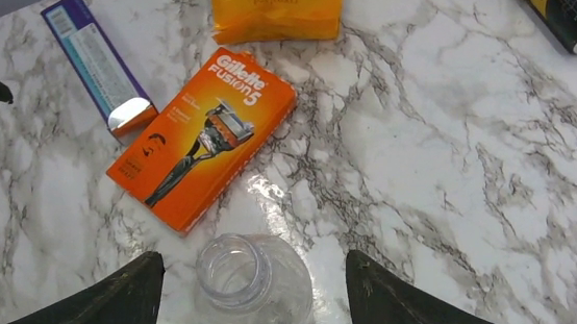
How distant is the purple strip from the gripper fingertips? approx 35.3 cm
